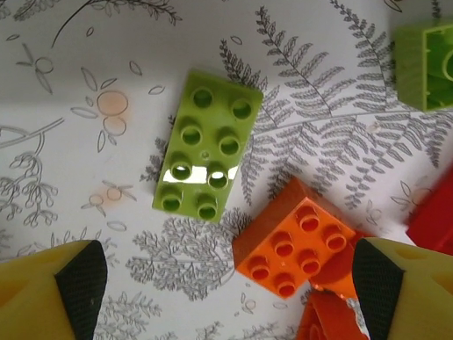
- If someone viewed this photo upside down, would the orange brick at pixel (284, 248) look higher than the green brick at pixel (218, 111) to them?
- Yes
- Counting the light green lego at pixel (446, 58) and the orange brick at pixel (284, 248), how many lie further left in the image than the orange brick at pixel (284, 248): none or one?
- None
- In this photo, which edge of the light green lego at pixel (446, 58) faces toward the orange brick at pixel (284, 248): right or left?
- Left
